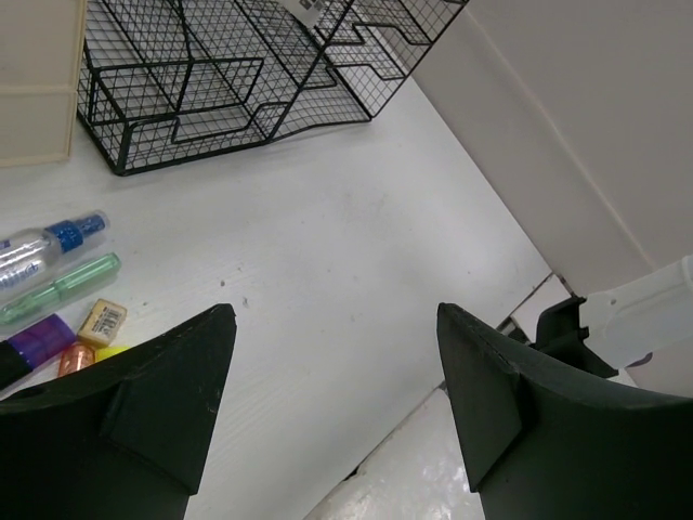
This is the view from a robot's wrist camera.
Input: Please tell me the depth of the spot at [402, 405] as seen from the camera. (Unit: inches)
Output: 17.3 inches
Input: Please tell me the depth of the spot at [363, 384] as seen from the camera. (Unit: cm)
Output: 42.5 centimetres
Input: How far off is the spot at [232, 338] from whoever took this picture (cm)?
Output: 14.8 centimetres
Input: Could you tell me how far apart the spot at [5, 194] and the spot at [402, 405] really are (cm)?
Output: 39.7 centimetres
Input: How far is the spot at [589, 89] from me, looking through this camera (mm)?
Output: 633 millimetres
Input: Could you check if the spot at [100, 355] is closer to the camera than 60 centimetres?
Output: Yes
